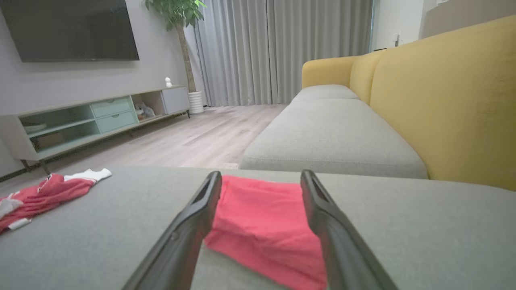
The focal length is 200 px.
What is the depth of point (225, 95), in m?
3.903
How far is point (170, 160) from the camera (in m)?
1.599
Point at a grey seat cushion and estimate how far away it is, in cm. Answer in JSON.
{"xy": [328, 136], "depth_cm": 67.3}
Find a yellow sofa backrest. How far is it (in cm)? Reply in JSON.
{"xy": [443, 91], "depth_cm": 51.5}
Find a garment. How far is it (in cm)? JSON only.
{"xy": [40, 197], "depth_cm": 36.8}
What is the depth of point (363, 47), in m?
2.984
